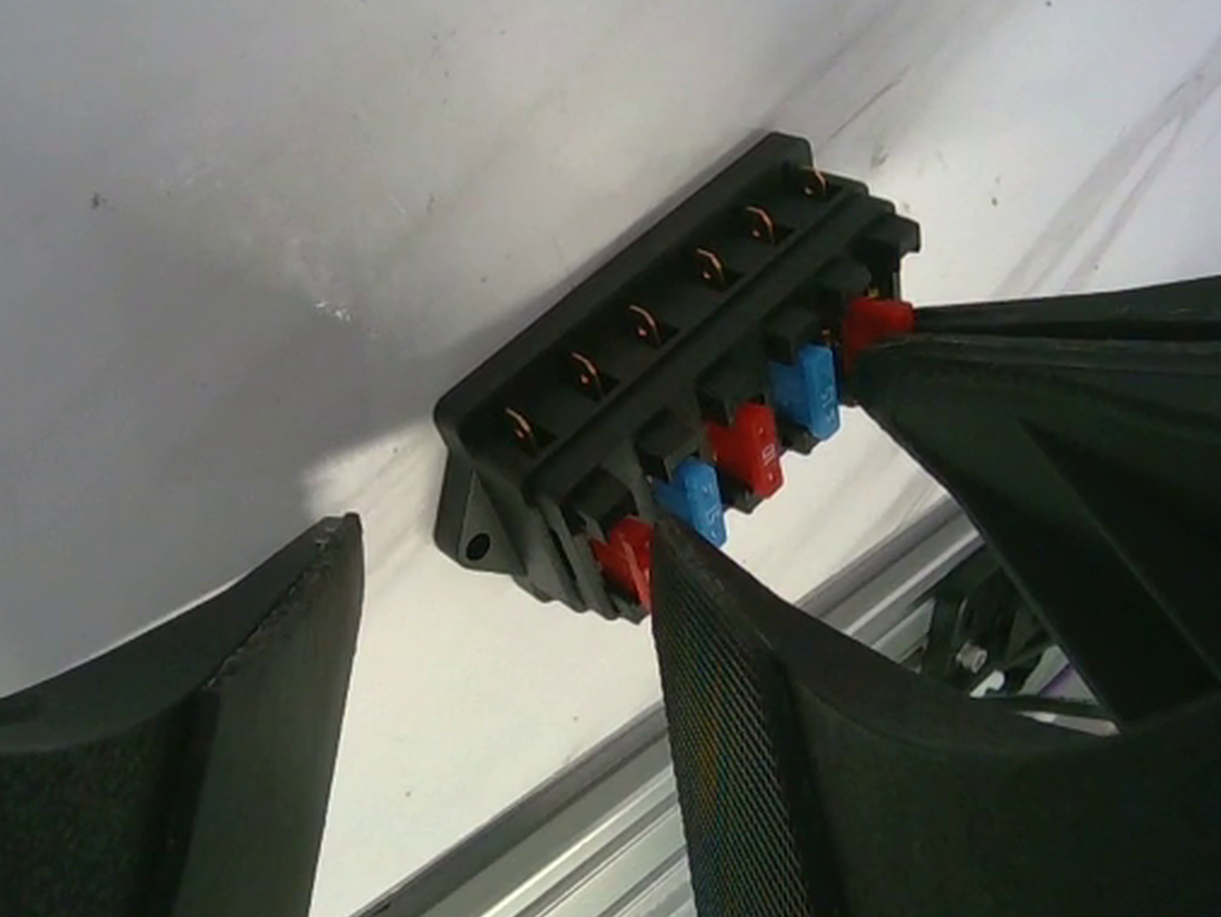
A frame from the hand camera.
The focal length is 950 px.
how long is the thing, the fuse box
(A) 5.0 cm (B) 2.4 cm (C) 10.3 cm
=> C
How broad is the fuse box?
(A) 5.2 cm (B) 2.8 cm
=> A
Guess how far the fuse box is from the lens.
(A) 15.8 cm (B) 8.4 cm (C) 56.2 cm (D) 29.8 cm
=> A
